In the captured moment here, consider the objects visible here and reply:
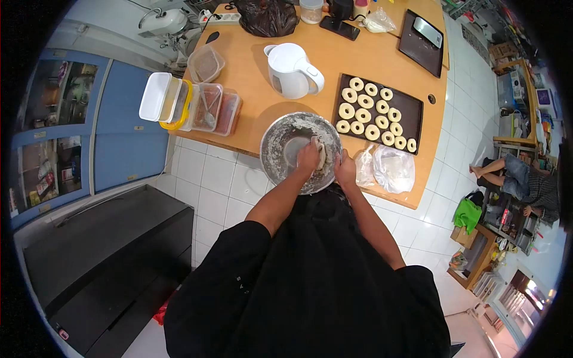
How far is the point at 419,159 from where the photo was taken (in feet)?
2.021

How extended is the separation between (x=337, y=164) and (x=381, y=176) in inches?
7.90

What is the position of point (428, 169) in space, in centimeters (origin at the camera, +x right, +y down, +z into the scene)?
(60.2, -7.1, 63.0)

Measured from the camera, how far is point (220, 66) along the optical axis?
0.573 meters

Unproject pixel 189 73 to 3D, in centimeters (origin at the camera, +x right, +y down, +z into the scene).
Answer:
(-43.0, -48.0, 58.7)

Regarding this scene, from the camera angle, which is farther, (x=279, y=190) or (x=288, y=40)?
(x=288, y=40)

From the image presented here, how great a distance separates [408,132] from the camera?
1.965 ft

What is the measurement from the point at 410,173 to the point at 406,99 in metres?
0.302

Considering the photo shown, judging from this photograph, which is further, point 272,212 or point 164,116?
point 164,116

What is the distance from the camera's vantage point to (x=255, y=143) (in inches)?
27.05

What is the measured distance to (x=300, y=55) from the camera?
0.401 metres

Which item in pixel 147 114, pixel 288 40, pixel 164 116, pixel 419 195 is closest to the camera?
pixel 147 114

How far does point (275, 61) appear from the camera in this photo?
0.418 m

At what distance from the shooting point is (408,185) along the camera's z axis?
2.044 feet

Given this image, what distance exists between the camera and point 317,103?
619mm

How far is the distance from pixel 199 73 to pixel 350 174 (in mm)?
702

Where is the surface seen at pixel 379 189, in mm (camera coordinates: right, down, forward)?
(350, 16, 664)

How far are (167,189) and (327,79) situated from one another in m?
1.684

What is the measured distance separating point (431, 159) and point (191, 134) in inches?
40.29

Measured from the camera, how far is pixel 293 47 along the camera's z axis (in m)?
0.398

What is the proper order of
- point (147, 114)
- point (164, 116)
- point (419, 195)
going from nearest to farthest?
point (147, 114) → point (164, 116) → point (419, 195)

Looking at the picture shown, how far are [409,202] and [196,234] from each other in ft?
5.800
